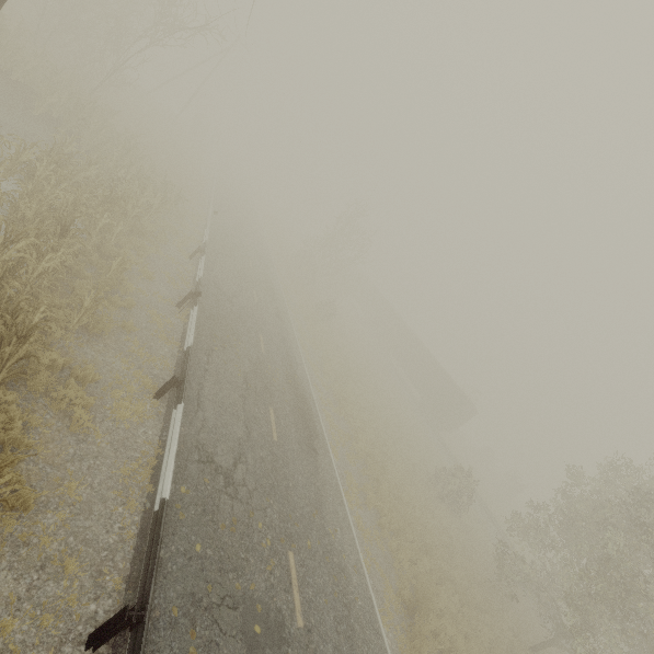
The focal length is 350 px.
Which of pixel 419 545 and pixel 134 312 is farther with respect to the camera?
pixel 419 545

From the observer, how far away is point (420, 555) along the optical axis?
1453 centimetres

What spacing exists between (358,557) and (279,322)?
13.1 meters

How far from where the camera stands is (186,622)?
5973 mm

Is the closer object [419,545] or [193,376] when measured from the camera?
[193,376]

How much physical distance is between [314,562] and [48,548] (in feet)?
20.3

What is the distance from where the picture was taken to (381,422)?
23.9 meters

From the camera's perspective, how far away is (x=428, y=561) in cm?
1470

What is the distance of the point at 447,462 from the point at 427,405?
721 cm

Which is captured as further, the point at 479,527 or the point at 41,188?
the point at 479,527

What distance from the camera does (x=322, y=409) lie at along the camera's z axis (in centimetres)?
1757

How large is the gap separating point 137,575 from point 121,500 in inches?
53.7

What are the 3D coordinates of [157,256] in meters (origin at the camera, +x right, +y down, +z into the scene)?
(-7.12, -2.96, 14.81)

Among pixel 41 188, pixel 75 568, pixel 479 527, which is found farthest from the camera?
pixel 479 527

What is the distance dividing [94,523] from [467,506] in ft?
75.3

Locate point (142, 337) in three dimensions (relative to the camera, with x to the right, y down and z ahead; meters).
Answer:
(-5.42, 0.31, 10.47)

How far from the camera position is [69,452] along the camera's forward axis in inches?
259

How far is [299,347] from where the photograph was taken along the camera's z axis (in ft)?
69.6

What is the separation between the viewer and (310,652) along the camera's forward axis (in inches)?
290

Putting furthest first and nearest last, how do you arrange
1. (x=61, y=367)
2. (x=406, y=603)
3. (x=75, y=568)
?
(x=406, y=603), (x=61, y=367), (x=75, y=568)

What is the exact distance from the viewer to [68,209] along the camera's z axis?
981 centimetres
